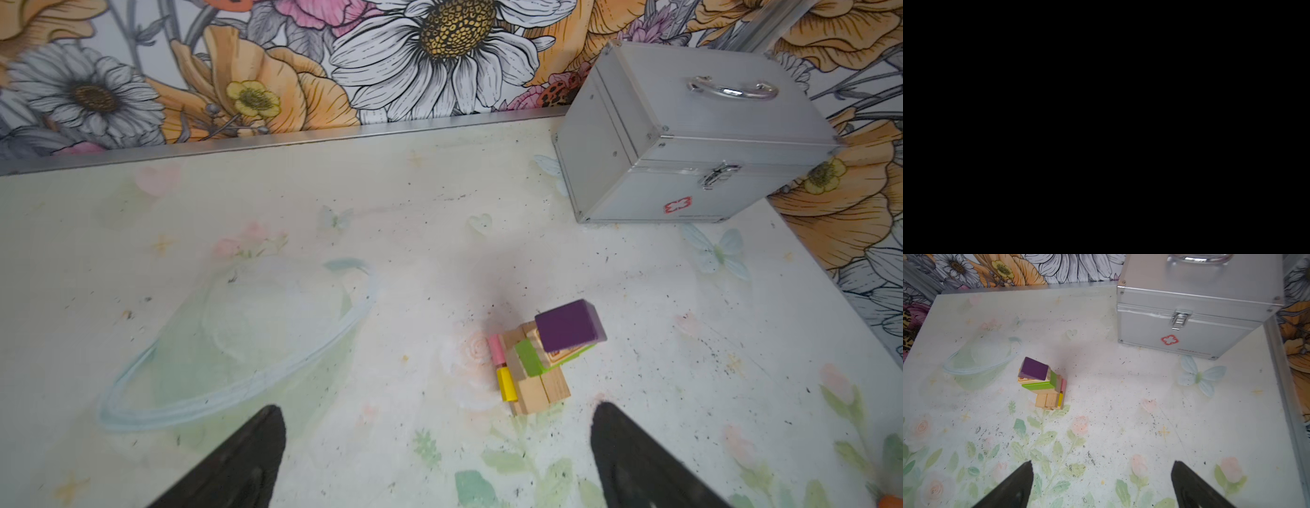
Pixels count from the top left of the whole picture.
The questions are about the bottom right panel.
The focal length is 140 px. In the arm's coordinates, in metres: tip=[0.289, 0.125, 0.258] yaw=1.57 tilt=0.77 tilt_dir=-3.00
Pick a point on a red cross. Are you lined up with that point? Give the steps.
Red cross: at (1169, 339)
Going straight down, the gripper lands at: (1116, 444)
Gap right in the image ≈ 0.135 m
Gap up in the image ≈ 0.219 m
Image right, in the arm's axes = (cos(yaw), sin(yaw)) = (cos(1.57), sin(1.57)) = (0.001, 1.000)
Image up, in the arm's axes = (-sin(yaw), cos(yaw)) = (-1.000, 0.001)
Move = gap right × image right + gap up × image up = 0.135 × (0.001, 1.000) + 0.219 × (-1.000, 0.001) = (-0.219, 0.135) m
Target = tip + move = (0.289, 0.125) + (-0.219, 0.135) = (0.070, 0.260) m
Distance to move = √((-0.219)² + 0.135²) = 0.257 m
Lined up (within 0.02 m)? 0.257 ≥ 0.02, so no
